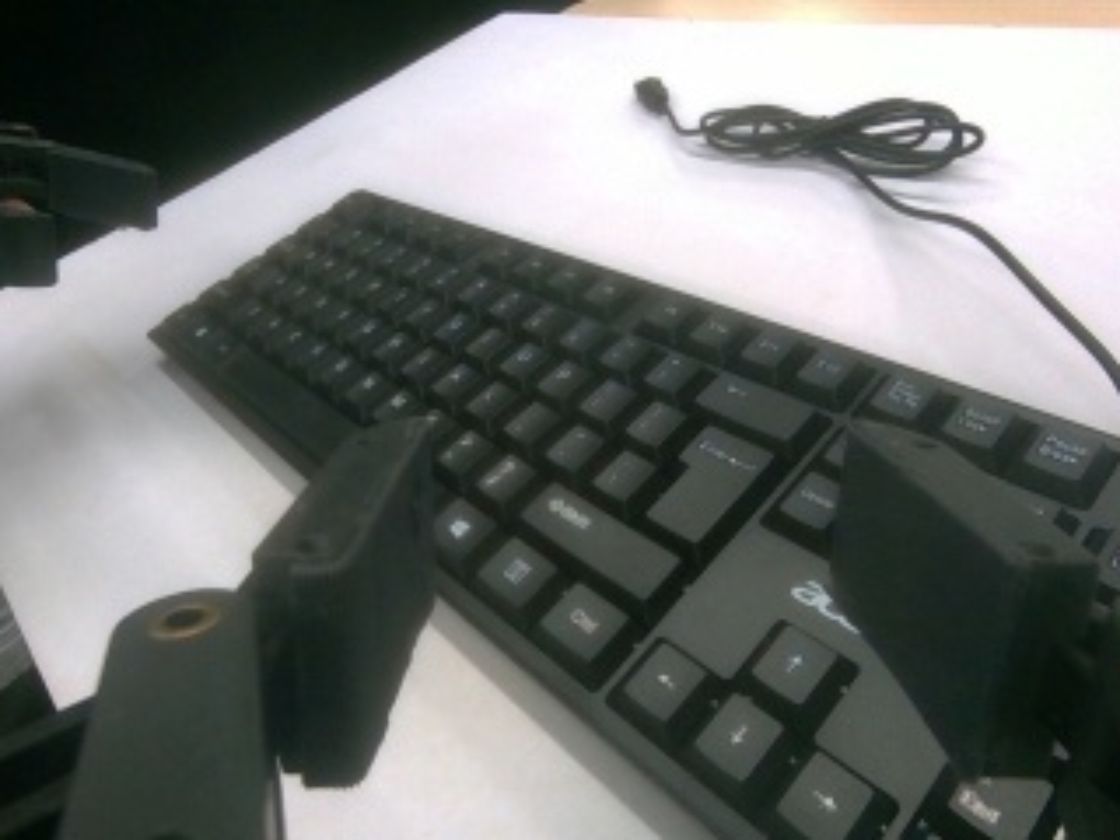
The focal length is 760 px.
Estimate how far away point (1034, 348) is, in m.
0.227
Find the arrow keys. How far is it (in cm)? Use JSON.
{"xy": [736, 698], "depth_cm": 15.7}
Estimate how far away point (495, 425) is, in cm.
23.4
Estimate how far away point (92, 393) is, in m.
0.348
